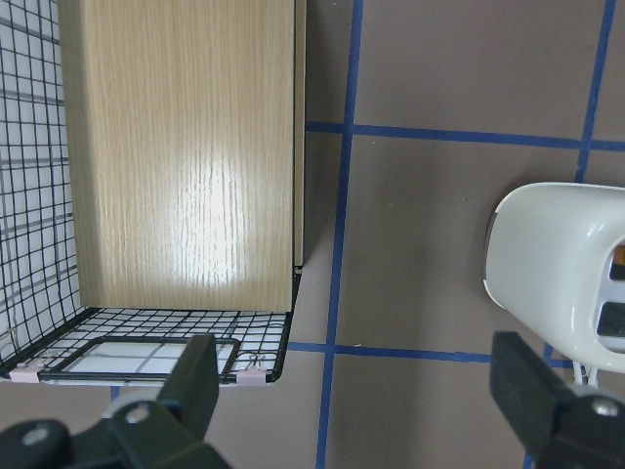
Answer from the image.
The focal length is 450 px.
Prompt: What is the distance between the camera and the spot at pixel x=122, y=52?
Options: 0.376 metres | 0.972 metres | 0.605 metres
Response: 0.376 metres

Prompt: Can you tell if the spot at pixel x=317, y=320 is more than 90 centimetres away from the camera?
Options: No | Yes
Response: No

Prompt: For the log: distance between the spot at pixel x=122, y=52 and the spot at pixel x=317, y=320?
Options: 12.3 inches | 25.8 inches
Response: 12.3 inches

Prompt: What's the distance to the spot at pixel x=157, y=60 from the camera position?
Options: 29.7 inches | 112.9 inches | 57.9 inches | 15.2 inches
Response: 15.2 inches

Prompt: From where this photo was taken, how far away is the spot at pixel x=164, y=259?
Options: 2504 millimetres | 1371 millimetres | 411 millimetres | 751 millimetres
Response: 411 millimetres

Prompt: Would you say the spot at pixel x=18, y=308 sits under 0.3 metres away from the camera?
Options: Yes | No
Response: No

